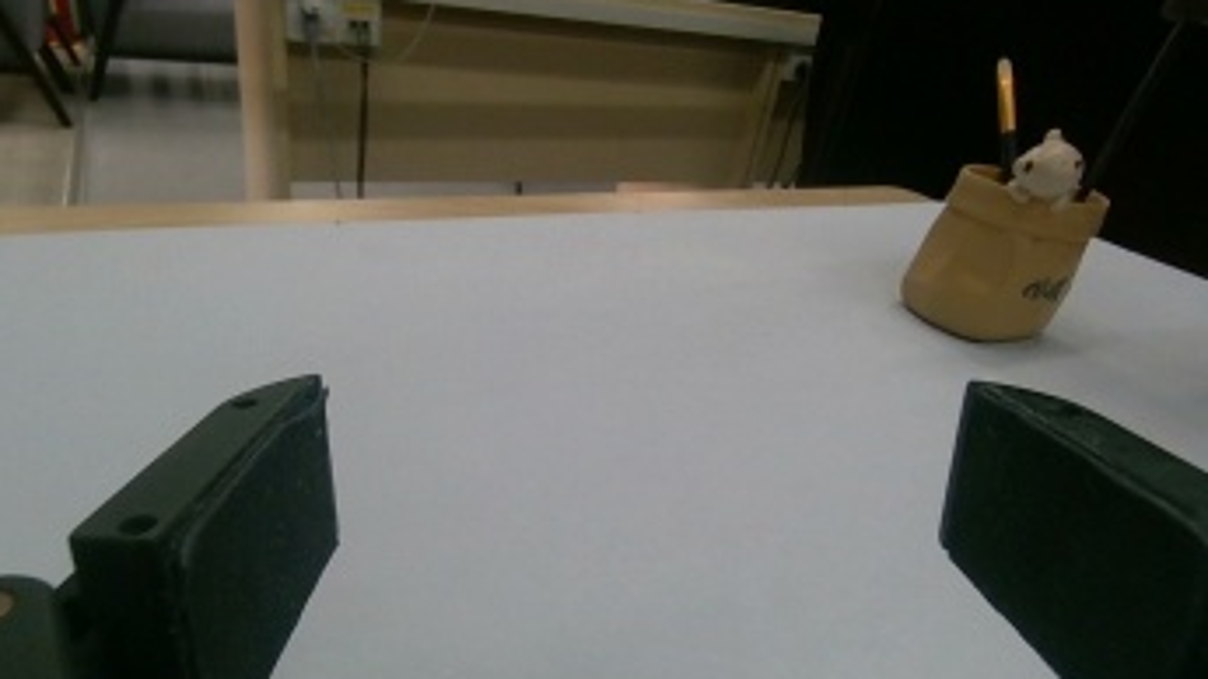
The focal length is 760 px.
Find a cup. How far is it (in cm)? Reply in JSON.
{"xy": [989, 278], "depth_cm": 38.1}
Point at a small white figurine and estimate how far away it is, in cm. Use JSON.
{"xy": [1052, 166], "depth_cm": 34.7}
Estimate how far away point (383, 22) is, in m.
1.439
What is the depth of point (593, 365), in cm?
31.7
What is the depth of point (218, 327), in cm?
30.1
